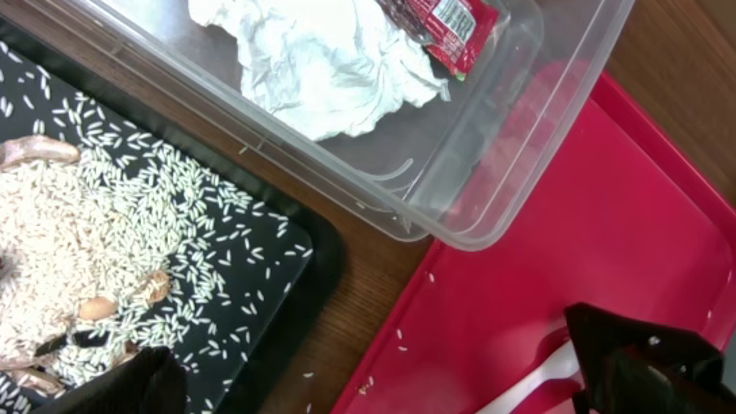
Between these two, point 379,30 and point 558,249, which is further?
point 558,249

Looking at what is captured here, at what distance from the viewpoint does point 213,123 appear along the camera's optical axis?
0.813 feet

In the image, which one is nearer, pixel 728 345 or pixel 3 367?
pixel 3 367

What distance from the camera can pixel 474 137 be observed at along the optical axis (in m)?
0.288

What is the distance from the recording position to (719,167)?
37.6 cm

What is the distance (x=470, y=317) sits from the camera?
0.996 ft

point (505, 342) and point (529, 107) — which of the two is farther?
point (505, 342)

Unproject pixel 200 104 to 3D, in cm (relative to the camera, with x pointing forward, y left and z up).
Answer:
(24.6, 9.1, 5.6)

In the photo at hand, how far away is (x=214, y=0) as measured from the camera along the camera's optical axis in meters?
0.227

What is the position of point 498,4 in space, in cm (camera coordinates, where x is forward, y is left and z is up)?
(28.8, -8.7, 13.4)

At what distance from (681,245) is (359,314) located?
0.292 meters

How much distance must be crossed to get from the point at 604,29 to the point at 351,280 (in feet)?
0.642

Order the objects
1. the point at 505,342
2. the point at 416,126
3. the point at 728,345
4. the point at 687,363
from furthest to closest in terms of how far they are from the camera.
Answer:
the point at 728,345 > the point at 505,342 > the point at 416,126 > the point at 687,363

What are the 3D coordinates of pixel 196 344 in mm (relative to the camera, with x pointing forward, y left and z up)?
(251, 96, -77)

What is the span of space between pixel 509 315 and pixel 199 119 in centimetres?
24.2

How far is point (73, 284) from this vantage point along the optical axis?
0.229 metres

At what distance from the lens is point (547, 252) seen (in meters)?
0.321

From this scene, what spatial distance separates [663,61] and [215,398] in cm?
41.7

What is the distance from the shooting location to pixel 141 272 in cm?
23.9

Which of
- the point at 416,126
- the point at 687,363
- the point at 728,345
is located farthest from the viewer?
the point at 728,345

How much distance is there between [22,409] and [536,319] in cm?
31.4

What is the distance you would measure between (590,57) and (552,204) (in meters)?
0.141

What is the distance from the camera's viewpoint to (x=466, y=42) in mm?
277
